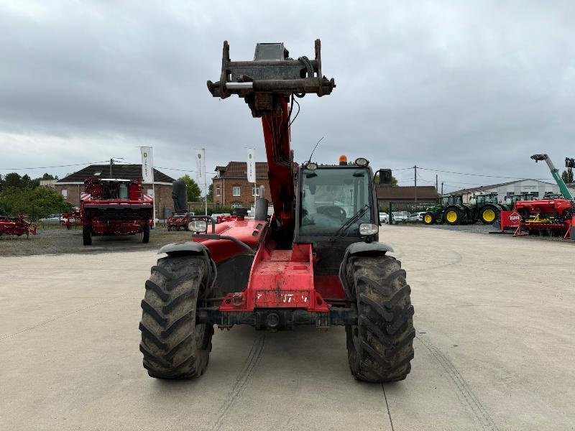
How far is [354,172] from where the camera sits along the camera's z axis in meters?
5.23

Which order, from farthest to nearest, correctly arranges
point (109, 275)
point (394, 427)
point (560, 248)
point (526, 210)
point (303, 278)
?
1. point (526, 210)
2. point (560, 248)
3. point (109, 275)
4. point (303, 278)
5. point (394, 427)

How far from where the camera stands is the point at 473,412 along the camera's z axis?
11.4 feet

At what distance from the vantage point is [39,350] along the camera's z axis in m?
4.99

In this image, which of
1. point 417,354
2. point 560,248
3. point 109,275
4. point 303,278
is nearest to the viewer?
point 303,278

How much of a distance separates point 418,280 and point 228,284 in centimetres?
586

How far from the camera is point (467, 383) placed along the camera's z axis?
4055 mm

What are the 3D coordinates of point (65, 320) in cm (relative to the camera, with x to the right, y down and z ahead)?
(-323, 153, 631)

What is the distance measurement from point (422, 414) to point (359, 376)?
0.61m

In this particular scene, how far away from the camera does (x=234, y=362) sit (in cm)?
459

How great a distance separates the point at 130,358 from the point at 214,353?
91 cm

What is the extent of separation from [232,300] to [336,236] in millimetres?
1538

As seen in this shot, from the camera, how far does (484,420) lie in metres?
3.34

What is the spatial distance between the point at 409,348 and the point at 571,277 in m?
8.51

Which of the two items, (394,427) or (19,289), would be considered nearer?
(394,427)

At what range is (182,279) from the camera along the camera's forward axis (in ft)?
12.6

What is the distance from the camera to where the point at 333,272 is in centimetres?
491

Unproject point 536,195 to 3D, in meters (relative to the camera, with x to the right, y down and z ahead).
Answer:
(17.65, -1.40, 30.72)

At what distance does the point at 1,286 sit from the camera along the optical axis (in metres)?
8.93

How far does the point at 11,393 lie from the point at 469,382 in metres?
4.16

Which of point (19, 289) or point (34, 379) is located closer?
point (34, 379)

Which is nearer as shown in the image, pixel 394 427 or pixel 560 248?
pixel 394 427

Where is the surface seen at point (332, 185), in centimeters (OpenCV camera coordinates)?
(54, -36, 523)
